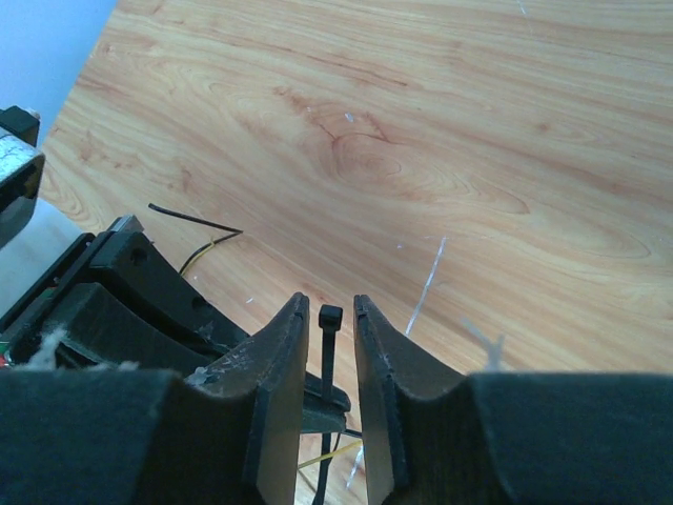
[INFO] range to pixel (386, 390): 6.6 centimetres
[INFO] pixel (403, 69) camera depth: 30.3 centimetres
[INFO] range delta pixel (126, 273) minus pixel (273, 405): 8.0 centimetres
[INFO] real distance pixel (403, 69) to pixel (238, 223): 17.8 centimetres
[INFO] camera depth of pixel (339, 397): 18.2 centimetres
[INFO] depth at pixel (238, 223): 34.4 centimetres
